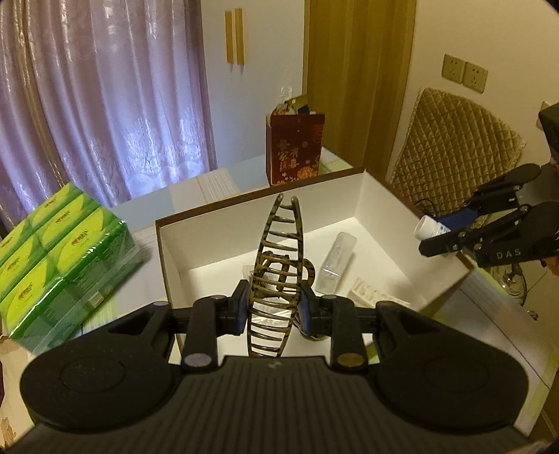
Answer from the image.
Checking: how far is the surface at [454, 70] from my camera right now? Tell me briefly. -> Close to 60.0 centimeters.
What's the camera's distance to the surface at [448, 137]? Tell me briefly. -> 69.4 centimeters from the camera.
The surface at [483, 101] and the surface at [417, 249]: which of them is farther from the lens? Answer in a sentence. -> The surface at [483, 101] sits farther back.
